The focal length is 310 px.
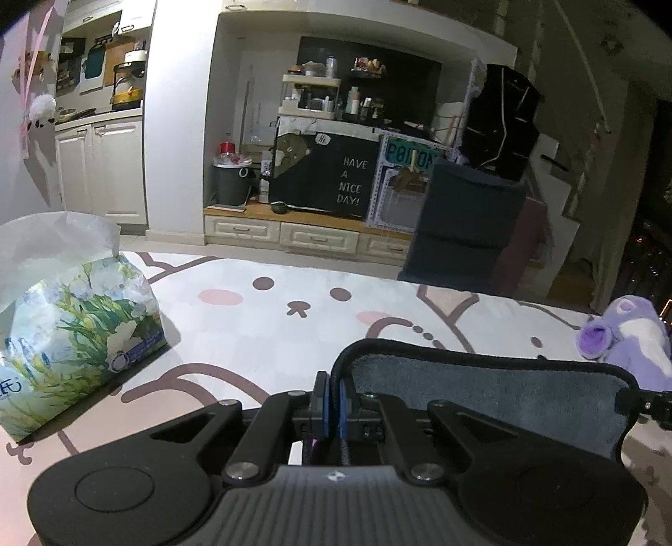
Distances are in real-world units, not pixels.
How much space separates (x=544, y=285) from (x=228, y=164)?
8.003ft

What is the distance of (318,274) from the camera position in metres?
0.381

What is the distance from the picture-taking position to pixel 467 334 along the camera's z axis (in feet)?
1.091

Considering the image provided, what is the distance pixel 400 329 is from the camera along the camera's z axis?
32.2 centimetres

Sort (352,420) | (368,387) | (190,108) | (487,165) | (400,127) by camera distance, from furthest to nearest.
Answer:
(400,127) > (487,165) > (190,108) > (368,387) > (352,420)

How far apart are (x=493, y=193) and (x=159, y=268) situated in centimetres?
98.6

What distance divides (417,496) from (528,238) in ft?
6.535

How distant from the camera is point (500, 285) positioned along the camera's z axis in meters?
1.821

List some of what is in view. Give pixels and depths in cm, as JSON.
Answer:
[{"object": "grey towel", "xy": [483, 391], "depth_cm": 18.1}, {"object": "floral tissue pack", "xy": [72, 336], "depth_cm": 15.7}, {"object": "cartoon-print table cover", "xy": [261, 319], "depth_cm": 30.1}]

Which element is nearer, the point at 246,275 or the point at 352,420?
the point at 352,420

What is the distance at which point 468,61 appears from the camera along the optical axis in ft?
4.121

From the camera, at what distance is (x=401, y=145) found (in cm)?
157.6

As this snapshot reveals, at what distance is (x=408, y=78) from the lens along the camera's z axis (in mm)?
1634

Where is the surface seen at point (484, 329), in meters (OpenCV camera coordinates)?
(0.180, 0.028, 0.347)

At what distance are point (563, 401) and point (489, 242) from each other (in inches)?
37.82

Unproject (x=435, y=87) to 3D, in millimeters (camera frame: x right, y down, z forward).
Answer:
(682, -1480, 1663)

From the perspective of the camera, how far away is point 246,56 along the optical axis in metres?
1.536

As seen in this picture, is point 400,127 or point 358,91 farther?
point 400,127
